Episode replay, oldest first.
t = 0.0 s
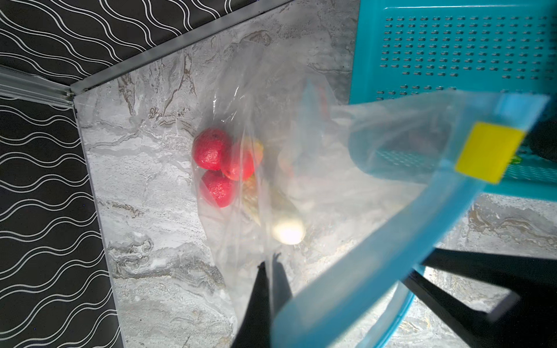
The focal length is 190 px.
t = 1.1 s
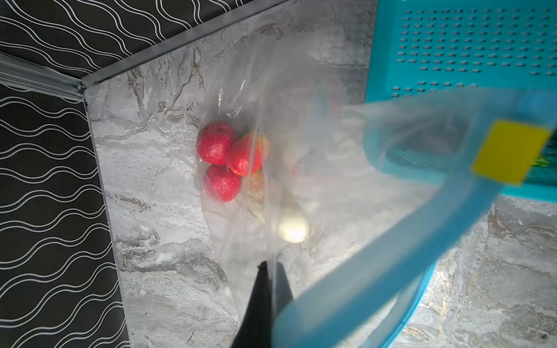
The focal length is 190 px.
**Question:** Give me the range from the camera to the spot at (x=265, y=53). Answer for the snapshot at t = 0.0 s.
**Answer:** It's 32.1 cm away.

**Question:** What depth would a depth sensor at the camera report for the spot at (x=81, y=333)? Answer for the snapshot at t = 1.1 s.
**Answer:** Maybe 36.4 cm.

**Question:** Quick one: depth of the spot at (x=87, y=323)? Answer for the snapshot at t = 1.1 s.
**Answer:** The depth is 37.5 cm.

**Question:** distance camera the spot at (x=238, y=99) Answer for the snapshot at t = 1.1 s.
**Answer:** 32.8 cm, roughly.

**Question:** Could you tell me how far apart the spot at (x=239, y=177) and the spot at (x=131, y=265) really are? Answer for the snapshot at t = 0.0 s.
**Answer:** Looks like 28.3 cm.

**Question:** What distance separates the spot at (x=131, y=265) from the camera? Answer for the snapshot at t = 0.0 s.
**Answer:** Around 37.6 cm.

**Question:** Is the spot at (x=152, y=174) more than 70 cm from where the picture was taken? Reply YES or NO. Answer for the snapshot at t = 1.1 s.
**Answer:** NO

